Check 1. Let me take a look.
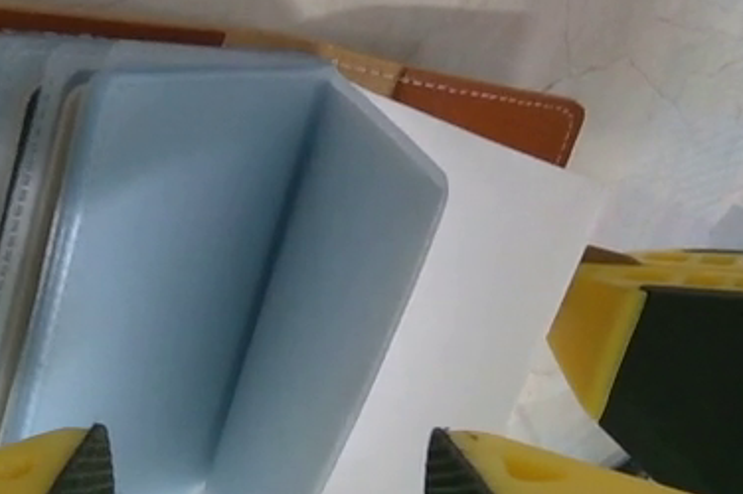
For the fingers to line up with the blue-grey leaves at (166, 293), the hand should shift 16 millimetres left.
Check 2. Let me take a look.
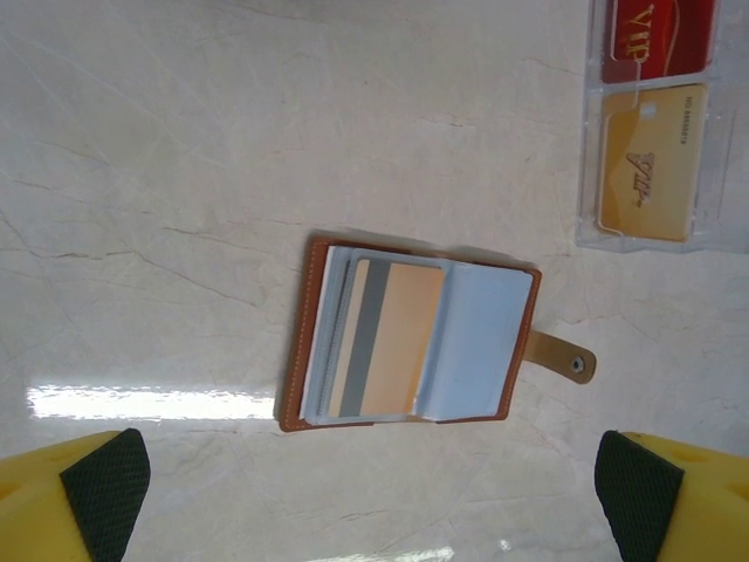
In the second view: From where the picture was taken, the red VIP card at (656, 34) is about 256 millimetres away.
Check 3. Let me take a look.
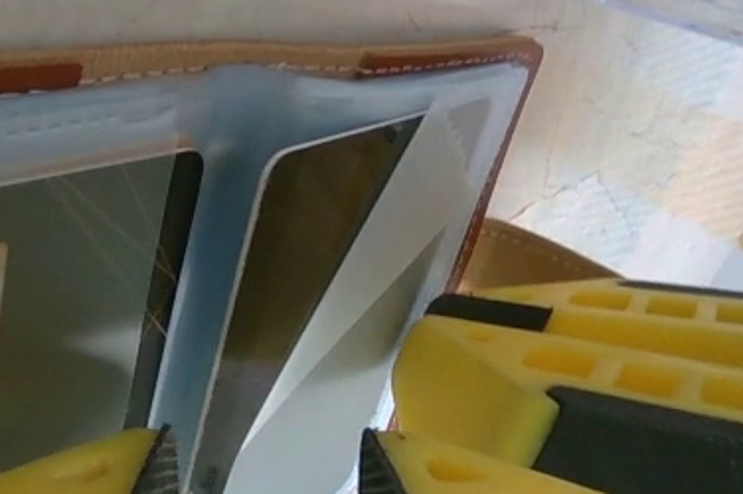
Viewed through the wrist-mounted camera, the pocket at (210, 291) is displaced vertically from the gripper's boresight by 17 millimetres up.
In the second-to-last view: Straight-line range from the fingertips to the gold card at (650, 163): 269 millimetres.
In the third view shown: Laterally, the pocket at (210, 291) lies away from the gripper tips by 7 millimetres left.
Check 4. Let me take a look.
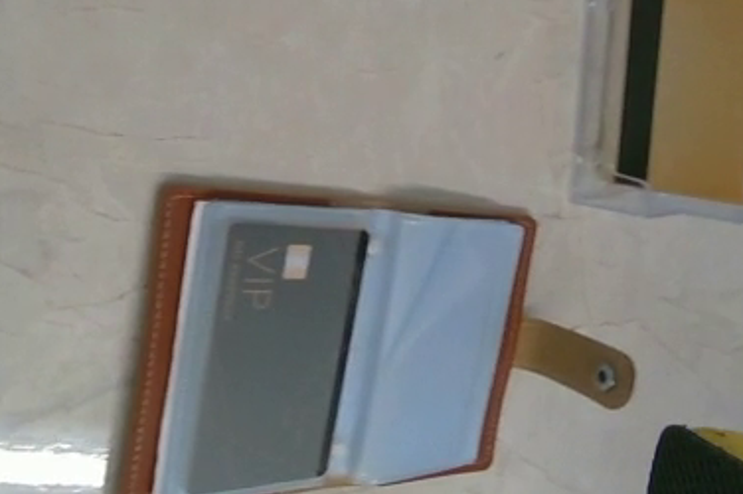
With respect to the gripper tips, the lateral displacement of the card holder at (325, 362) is 20 millimetres right.
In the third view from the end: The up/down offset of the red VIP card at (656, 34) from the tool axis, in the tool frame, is 85 millimetres up.
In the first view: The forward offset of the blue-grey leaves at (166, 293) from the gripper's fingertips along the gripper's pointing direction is 38 millimetres.
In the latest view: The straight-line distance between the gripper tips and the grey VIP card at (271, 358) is 152 millimetres.
